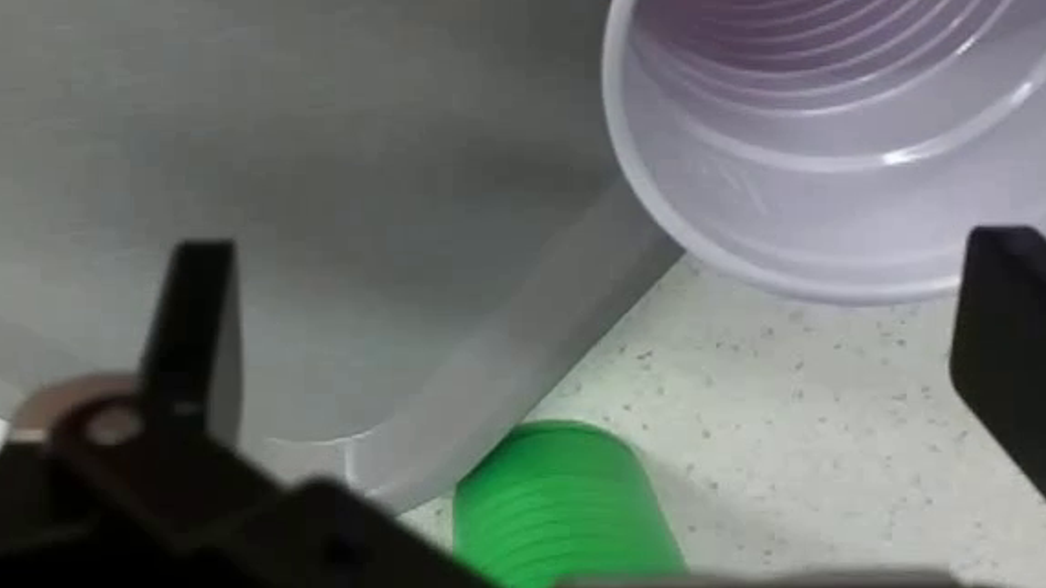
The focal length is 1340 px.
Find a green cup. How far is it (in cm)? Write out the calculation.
Pixel: (561, 508)
Edges: (453, 521), (654, 491)
Span in pixels = √((654 − 453)² + (521 − 491)²) = 203 px
Actual span ≈ 5.7 cm
Distance = focal length × actual span ÷ span in pixels = 1340 × 5.7 ÷ 203 = 37.6 cm
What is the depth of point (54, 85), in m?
0.33
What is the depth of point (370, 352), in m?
0.37
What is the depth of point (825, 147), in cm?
24.1
